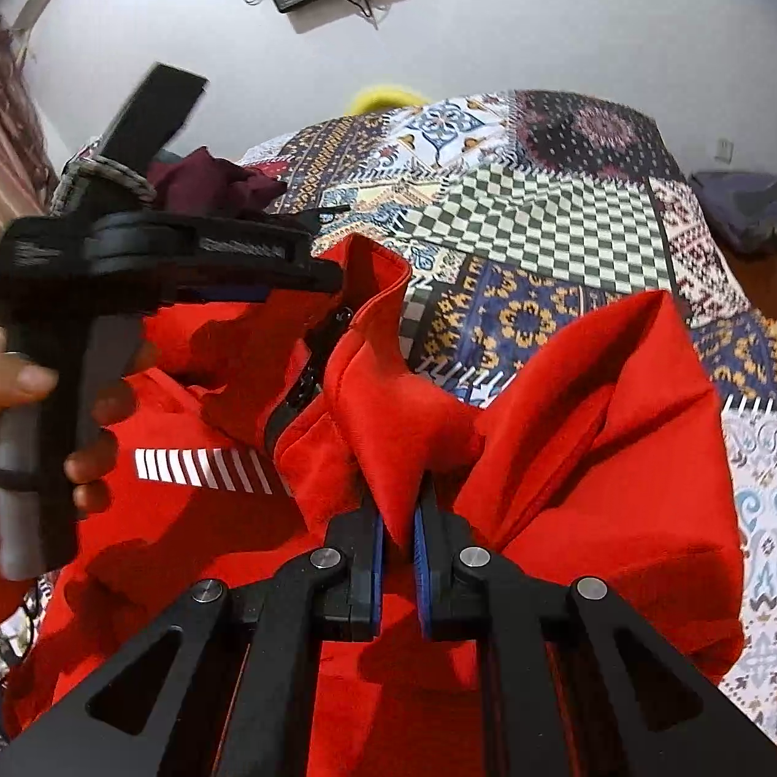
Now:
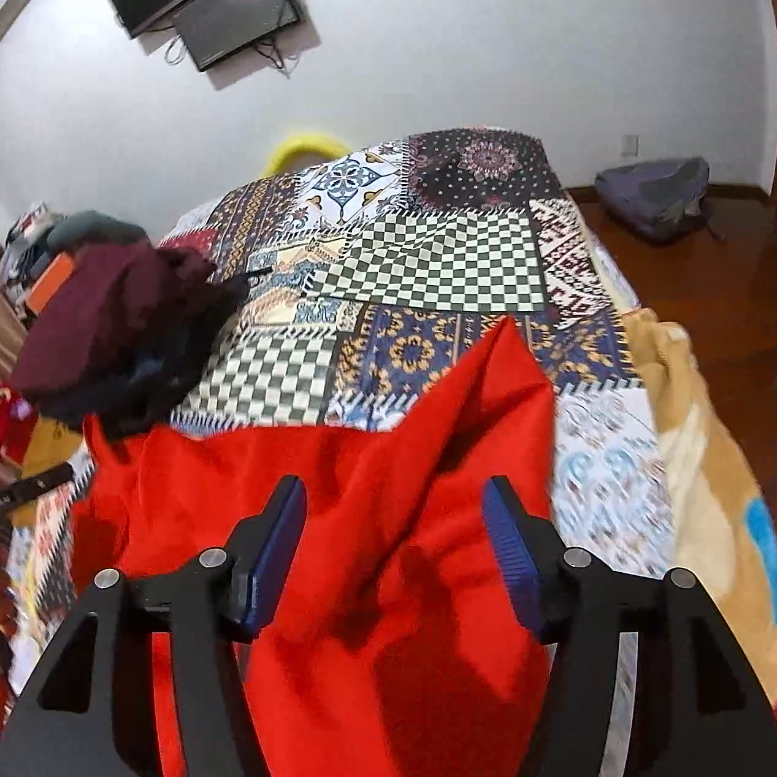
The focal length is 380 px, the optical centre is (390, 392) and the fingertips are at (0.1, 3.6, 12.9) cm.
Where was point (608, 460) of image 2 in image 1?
[776, 505]
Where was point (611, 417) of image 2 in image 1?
out of view
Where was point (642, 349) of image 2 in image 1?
out of view
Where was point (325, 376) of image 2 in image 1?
[415, 334]
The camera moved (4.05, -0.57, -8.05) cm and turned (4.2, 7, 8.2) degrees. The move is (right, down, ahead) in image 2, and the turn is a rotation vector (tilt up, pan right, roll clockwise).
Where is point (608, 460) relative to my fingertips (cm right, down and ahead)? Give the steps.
In image 1: (776, 505)
Lens distortion: too large to triangulate
Estimated depth ≈ 19.7 cm
Right of the camera ≈ 12.9 cm
Down from the camera ≈ 4.0 cm
Offset = (right, down, depth) - fingertips = (12.9, 4.0, 19.7) - (0.1, 3.6, 12.9) = (12.8, 0.4, 6.8) cm
Would the fingertips close on that exact spot? no
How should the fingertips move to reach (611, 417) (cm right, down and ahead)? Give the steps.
In image 1: out of view, so can't triangulate
Estimated depth ≈ 21.6 cm
Right of the camera ≈ 14.3 cm
Down from the camera ≈ 1.6 cm
Offset = (right, down, depth) - fingertips = (14.3, 1.6, 21.6) - (0.1, 3.6, 12.9) = (14.2, -2.0, 8.7) cm
Would the fingertips close on that exact spot? no
